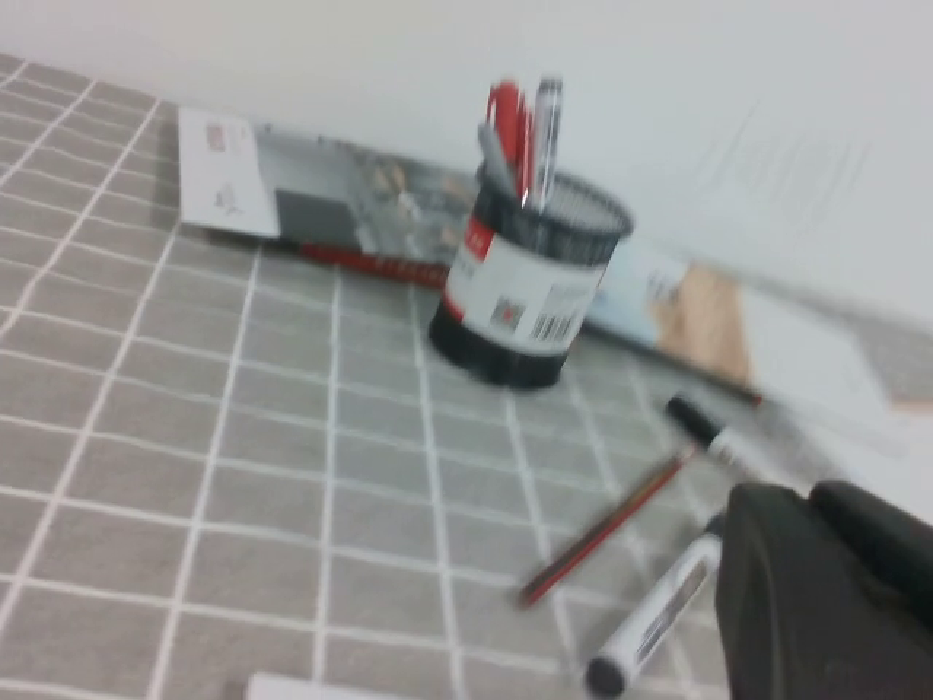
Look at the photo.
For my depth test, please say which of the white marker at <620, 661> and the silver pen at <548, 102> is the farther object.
silver pen
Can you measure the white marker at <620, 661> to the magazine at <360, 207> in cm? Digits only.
37.1
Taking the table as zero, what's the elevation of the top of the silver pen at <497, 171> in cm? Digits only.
11.7
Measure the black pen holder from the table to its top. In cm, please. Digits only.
9.9
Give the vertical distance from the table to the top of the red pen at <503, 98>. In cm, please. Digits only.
14.0
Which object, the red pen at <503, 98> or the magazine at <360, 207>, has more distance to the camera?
magazine
